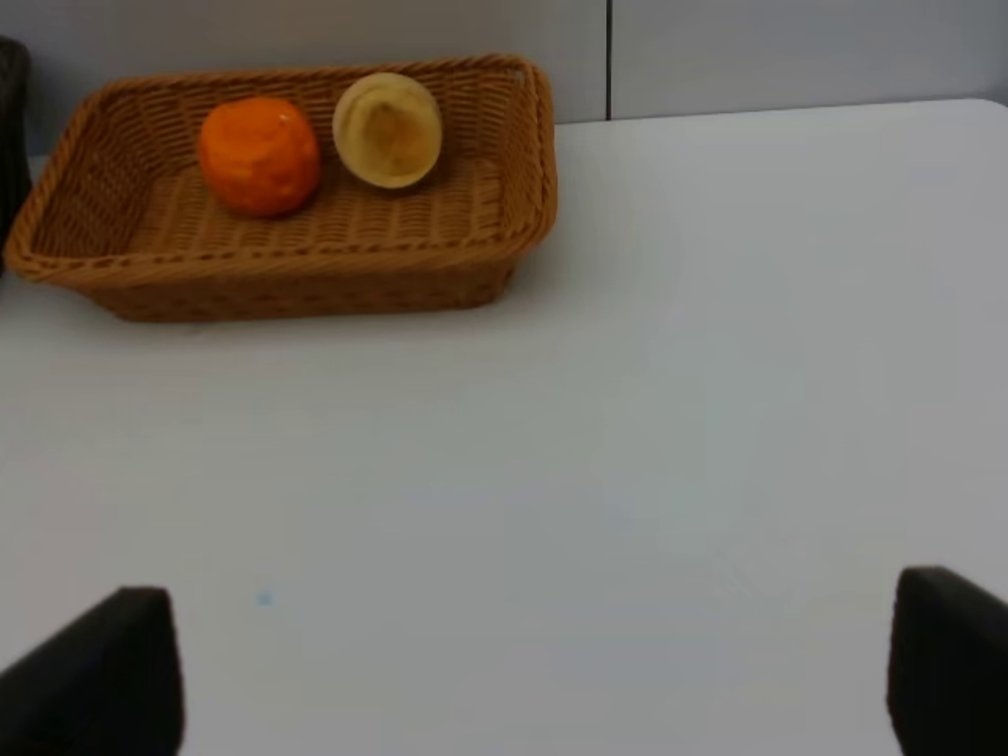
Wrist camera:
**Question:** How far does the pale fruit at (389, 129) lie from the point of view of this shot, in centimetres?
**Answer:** 56.2 cm.

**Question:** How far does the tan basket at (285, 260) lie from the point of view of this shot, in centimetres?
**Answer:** 47.4 cm.

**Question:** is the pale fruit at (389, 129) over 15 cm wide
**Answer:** No.

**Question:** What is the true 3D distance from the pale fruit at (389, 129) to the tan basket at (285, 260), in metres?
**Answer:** 0.132 m.

